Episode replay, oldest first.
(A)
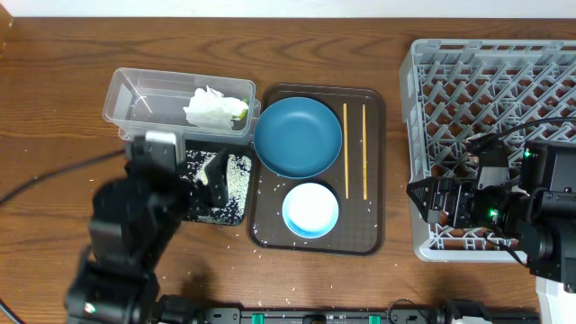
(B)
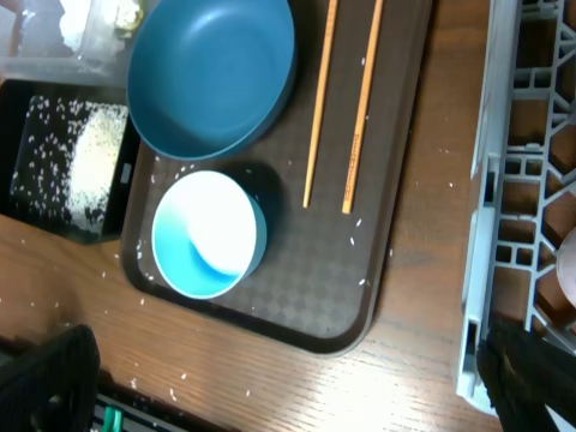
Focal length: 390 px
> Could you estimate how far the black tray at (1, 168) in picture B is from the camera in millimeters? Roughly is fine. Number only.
557
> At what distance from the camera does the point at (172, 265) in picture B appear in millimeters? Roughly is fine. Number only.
391
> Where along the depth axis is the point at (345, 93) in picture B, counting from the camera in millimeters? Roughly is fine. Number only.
367
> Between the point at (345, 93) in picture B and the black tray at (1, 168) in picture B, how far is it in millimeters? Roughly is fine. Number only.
510
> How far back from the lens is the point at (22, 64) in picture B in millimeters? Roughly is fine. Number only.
445
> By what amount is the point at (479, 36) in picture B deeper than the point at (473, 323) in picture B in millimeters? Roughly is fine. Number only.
96
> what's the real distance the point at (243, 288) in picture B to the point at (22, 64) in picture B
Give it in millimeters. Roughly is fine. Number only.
368
